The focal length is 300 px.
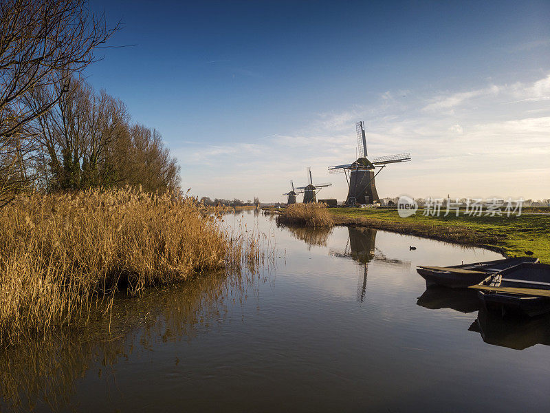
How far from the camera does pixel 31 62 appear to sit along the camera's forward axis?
377 centimetres

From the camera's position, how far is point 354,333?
538cm

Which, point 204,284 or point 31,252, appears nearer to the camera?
point 31,252

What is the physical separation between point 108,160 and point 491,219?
28.1m

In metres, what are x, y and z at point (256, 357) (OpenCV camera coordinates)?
(-0.29, 2.28, 4.54)

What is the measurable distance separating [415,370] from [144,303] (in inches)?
213

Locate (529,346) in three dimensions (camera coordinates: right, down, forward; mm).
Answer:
(4245, 2338, 5027)

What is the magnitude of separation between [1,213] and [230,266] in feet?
20.4

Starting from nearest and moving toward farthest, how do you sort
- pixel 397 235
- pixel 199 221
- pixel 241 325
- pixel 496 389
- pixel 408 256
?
pixel 496 389
pixel 241 325
pixel 199 221
pixel 408 256
pixel 397 235

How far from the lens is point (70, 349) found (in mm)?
4609

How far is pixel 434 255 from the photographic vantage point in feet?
43.3

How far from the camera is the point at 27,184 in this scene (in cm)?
523

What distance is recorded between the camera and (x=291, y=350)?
187 inches

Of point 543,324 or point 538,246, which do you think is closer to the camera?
point 543,324

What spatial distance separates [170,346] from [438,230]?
2019cm

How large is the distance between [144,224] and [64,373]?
15.4 ft

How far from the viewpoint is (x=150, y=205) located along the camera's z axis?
1021cm

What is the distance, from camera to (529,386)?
390cm

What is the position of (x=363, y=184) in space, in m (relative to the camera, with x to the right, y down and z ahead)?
(13.34, -3.27, 45.44)

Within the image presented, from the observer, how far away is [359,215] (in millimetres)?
35438

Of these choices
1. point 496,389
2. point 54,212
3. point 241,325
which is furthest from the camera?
point 54,212

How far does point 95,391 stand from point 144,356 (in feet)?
2.71

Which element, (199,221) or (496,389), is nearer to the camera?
(496,389)
